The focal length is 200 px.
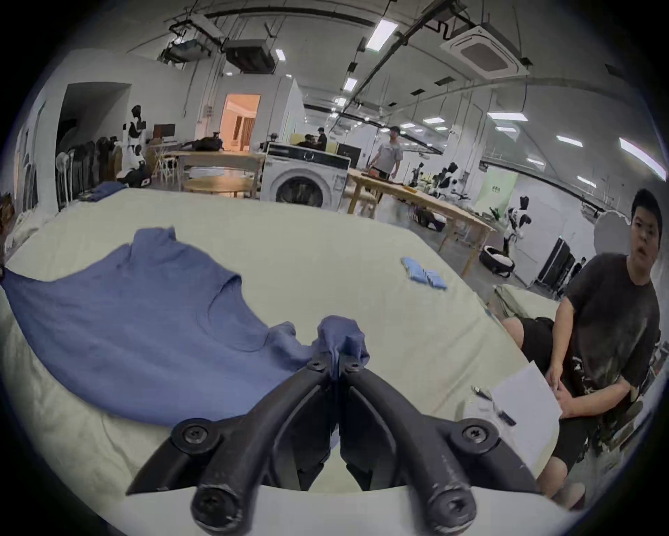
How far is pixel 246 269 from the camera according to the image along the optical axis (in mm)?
397

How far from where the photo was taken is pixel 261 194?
1317 millimetres

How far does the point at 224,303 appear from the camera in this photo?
0.959ft

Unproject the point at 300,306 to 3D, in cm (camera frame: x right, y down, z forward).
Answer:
(-6.2, 7.1, 35.3)

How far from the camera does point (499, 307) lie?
110.1 cm

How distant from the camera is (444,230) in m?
4.054

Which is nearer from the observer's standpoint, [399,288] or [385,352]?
[385,352]

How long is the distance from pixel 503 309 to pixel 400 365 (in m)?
1.338

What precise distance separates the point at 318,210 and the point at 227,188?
100.7cm

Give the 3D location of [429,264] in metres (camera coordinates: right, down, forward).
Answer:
(0.363, -0.014, 0.705)

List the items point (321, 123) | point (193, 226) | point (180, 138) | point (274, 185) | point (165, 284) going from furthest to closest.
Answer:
point (321, 123) > point (180, 138) > point (274, 185) > point (193, 226) > point (165, 284)

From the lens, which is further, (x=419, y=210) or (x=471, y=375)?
(x=419, y=210)

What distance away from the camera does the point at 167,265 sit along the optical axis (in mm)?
314

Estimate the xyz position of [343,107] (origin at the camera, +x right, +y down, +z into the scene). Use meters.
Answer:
(0.367, -6.305, 6.113)

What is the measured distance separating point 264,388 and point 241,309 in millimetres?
136

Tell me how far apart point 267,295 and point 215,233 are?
0.293 metres

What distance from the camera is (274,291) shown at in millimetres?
368

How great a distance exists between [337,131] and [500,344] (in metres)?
8.307

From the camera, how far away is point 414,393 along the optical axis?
24.9 cm

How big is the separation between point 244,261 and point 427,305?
0.457m

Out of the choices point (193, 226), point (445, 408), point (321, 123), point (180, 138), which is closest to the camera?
point (445, 408)

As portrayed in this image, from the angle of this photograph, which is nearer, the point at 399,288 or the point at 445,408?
the point at 445,408

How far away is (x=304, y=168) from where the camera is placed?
1.239m
